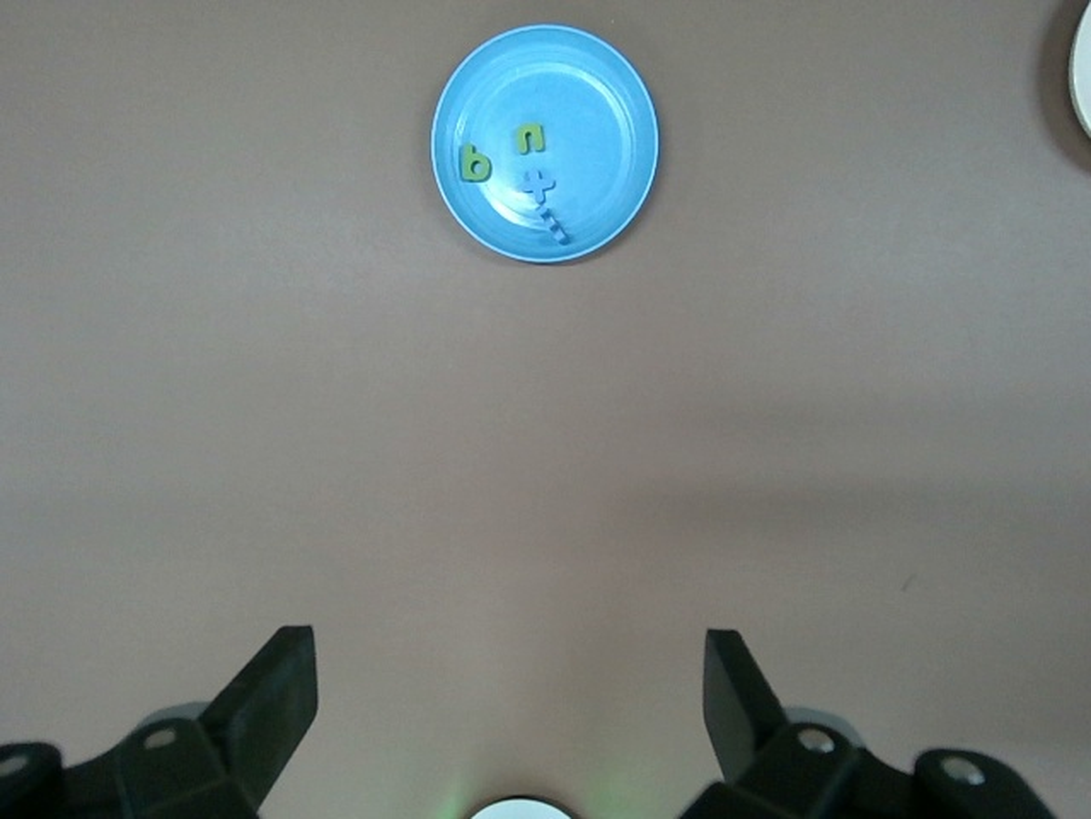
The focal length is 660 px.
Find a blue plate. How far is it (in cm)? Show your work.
Position in the image: (542, 128)
Opposite edges: (432, 143), (657, 143)
Span in the image = 657 - 432 = 225 px
Real span: about 19.9 cm
Depth = focal length * real span / span in the image = 660 * 19.9 / 225 = 58.4 cm
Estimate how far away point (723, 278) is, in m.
0.612
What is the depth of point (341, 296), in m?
0.626
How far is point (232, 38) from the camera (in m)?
0.593
